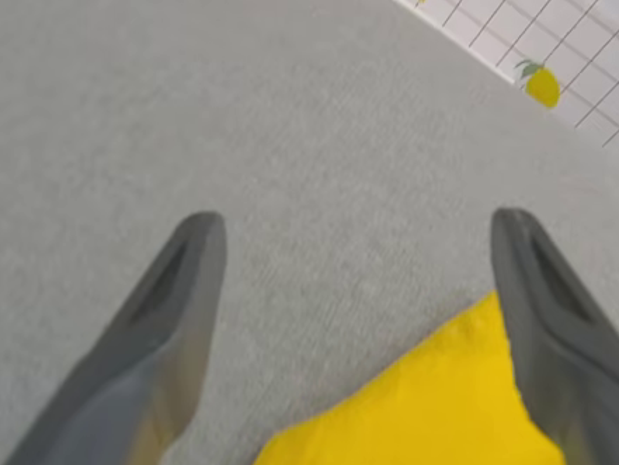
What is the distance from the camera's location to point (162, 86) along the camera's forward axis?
0.316 meters

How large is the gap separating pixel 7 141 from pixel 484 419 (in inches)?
8.24

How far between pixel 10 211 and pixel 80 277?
0.037 m

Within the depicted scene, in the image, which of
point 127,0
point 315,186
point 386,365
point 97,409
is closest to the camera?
point 97,409

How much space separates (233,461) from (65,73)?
0.183 meters

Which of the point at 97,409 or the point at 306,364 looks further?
the point at 306,364

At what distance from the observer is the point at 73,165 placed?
0.270 metres

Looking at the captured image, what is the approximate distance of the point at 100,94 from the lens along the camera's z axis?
0.300 metres

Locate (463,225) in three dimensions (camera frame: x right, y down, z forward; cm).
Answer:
(7.6, -0.4, 33.3)

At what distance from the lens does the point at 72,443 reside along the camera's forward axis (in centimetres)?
6.9

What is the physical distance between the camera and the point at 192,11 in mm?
365

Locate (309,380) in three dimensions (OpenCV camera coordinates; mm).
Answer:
(0, 52, 251)

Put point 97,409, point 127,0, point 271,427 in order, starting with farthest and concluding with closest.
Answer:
point 127,0, point 271,427, point 97,409

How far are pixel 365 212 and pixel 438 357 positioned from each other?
80mm

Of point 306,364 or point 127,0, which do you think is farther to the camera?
point 127,0

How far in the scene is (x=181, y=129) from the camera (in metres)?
0.302

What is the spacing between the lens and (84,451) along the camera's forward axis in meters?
0.069

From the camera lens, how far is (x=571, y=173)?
42.0cm

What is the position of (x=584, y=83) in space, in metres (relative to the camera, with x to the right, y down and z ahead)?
(0.382, -0.208, 0.921)

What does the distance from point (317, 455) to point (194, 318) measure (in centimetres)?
14.5

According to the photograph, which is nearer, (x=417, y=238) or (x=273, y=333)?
(x=273, y=333)

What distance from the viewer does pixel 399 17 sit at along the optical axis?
466 mm

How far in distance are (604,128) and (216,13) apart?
736mm
